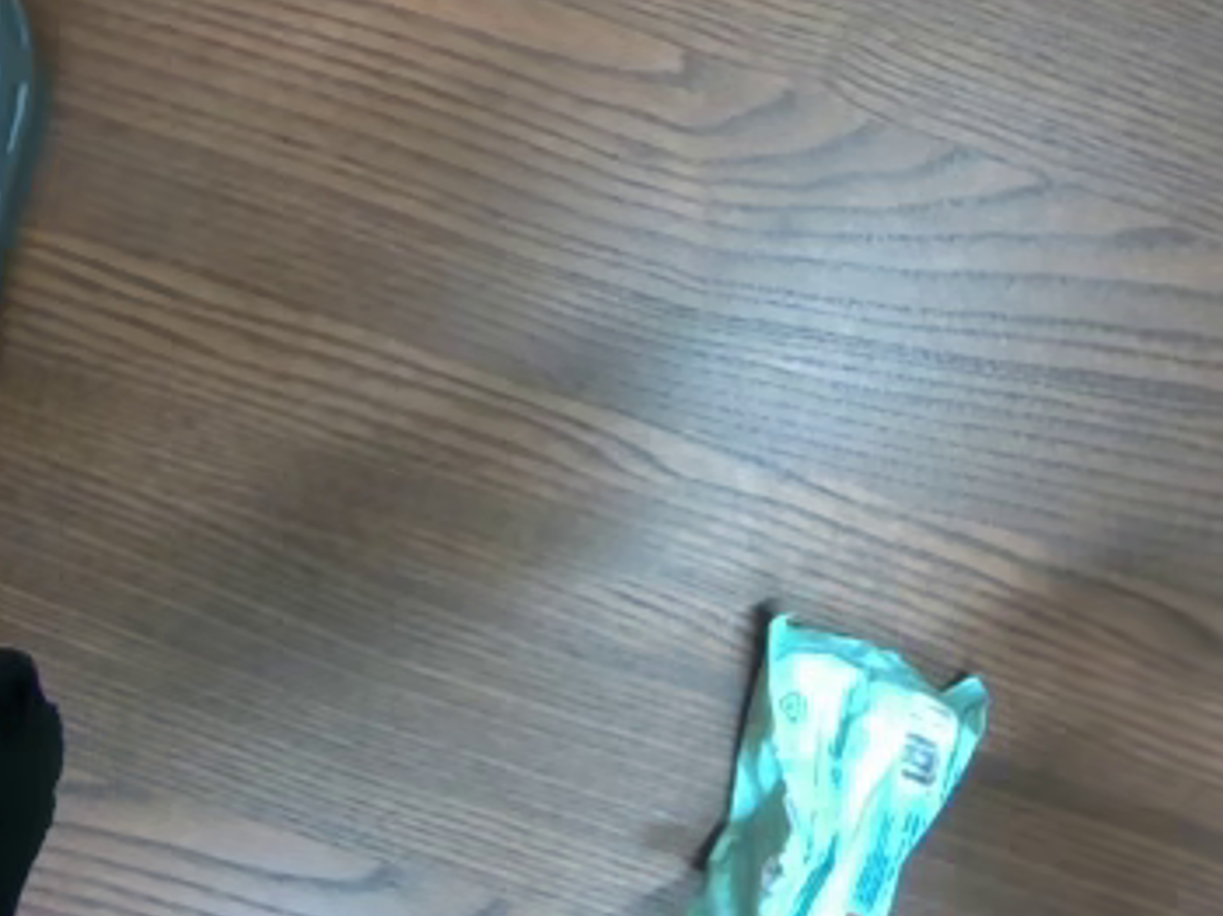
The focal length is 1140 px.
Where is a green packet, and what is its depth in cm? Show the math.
Pixel: (854, 735)
Edges: (734, 782), (917, 839)
Size in the image = √((917 - 734)² + (839 - 782)²) = 192 px
True size ≈ 5.9 cm
Depth = focal length × true size / size in the image = 1140 × 5.9 / 192 = 35.0 cm
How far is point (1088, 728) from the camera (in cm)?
38.4
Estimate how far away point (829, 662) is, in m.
0.36
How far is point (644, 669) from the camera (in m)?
0.37
